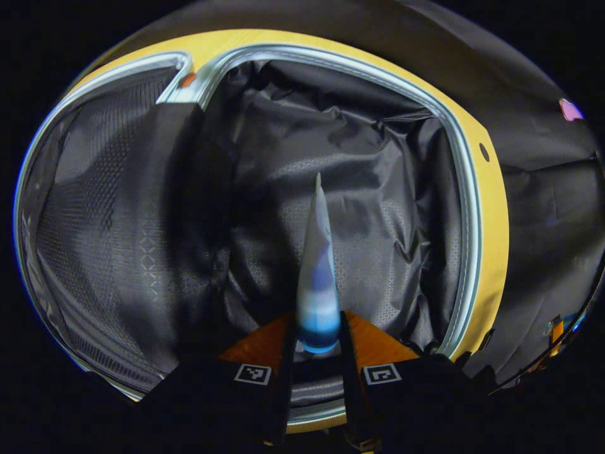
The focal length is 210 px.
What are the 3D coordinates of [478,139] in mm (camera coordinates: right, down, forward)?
(428, -255, 301)

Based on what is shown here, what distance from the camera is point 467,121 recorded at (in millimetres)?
292

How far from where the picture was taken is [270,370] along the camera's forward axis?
6.1 centimetres

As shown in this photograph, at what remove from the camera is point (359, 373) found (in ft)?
0.197

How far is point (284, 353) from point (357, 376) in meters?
0.039

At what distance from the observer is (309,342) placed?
0.334 feet

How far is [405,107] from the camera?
0.149m

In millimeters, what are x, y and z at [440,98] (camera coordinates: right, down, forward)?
(300, -340, 278)

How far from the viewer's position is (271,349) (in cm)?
8.3

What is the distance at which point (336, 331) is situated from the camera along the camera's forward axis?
0.334ft

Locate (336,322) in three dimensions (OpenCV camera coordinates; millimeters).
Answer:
(18, 62, 101)

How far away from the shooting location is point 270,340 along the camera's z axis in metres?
0.093

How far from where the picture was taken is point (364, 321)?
11.3 cm
